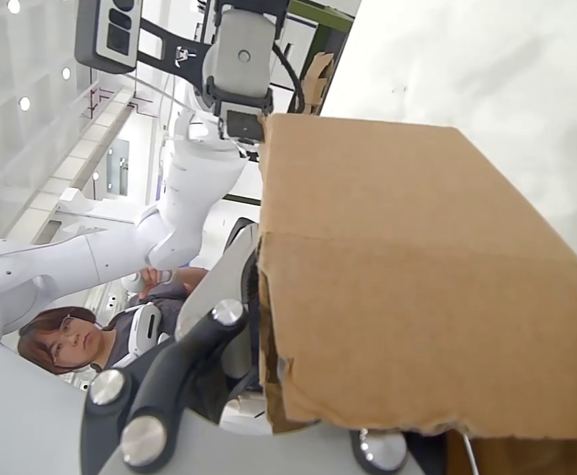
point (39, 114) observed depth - 5121 mm.
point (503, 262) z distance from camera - 76 mm.
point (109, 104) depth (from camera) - 6121 mm.
